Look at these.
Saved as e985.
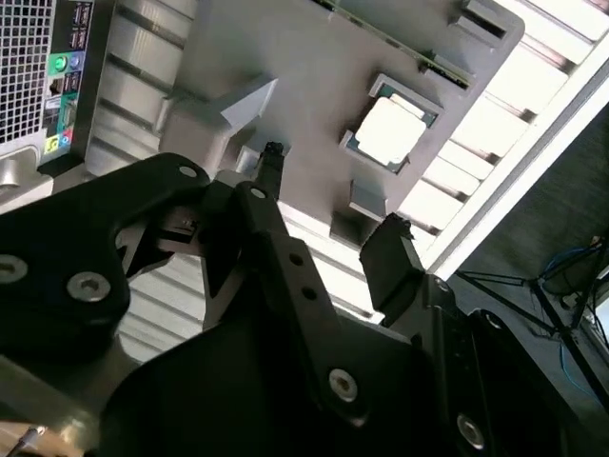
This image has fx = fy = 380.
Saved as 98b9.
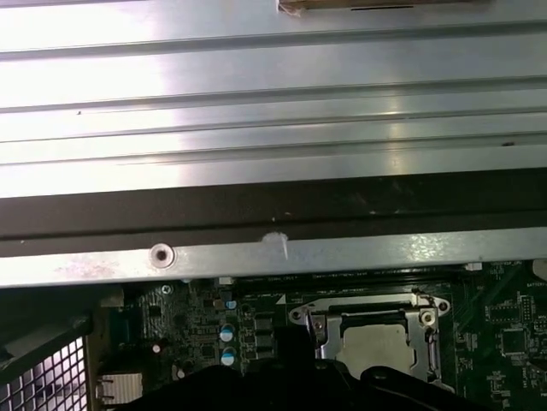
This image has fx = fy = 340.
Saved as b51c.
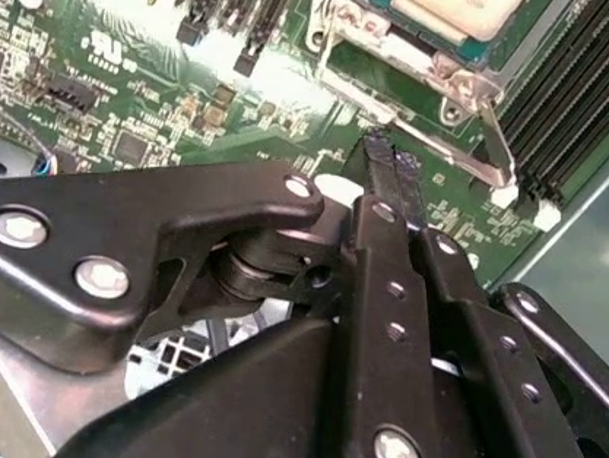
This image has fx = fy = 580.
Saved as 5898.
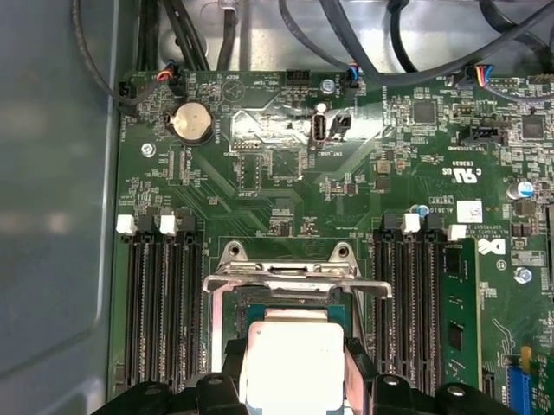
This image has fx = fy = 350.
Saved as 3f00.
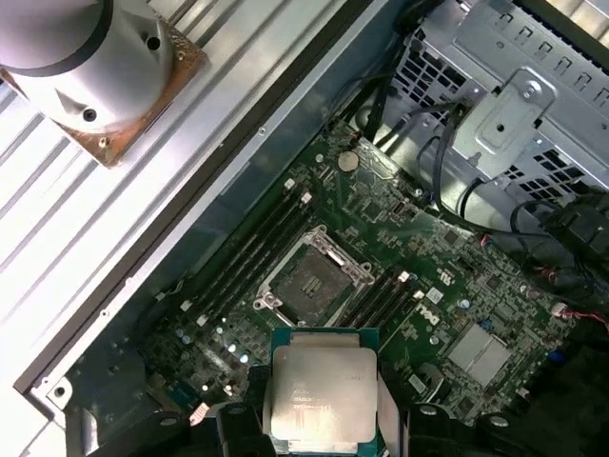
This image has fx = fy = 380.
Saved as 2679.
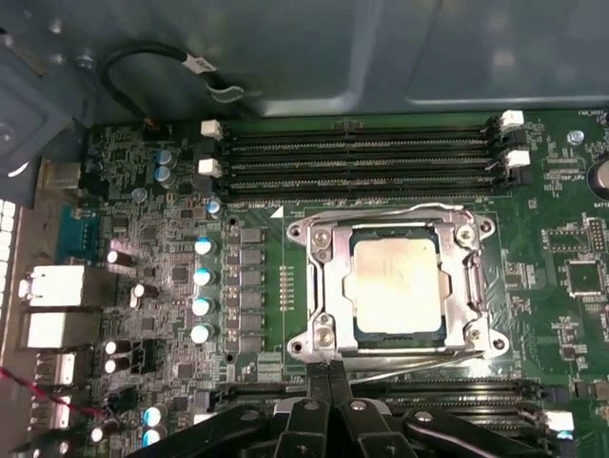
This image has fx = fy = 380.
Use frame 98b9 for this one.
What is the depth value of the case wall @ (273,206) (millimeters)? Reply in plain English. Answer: I'd estimate 67 millimeters.
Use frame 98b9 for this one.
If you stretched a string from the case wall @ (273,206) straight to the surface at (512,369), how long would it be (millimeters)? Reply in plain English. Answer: Roughly 238 millimeters in a straight line.
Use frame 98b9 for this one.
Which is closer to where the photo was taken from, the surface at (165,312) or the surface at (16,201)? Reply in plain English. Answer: The surface at (16,201), it seems.
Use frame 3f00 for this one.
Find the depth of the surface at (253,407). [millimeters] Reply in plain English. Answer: Depth: 110 millimeters.
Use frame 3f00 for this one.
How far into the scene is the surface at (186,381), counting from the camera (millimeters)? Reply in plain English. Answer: I'd estimate 355 millimeters.
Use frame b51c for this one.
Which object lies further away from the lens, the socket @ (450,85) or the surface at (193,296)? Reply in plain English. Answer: The socket @ (450,85), I'd say.
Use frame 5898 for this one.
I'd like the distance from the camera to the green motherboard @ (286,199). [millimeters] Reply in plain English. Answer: It's about 179 millimeters away.
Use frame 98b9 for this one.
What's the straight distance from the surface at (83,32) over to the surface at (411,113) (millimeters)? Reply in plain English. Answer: I get 244 millimeters.
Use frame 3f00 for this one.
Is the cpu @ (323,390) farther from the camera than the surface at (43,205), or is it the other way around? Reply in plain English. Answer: The surface at (43,205) is deeper.
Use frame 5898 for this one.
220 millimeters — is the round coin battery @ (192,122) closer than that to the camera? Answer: Yep
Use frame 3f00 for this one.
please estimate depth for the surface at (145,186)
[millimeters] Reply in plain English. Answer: The depth is 392 millimeters.
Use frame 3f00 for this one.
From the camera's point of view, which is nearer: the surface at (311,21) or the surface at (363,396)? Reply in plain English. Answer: That's the surface at (363,396).
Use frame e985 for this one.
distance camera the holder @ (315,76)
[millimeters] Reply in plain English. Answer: It's about 292 millimeters away.
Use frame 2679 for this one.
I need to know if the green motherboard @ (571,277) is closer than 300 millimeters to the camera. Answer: Yep
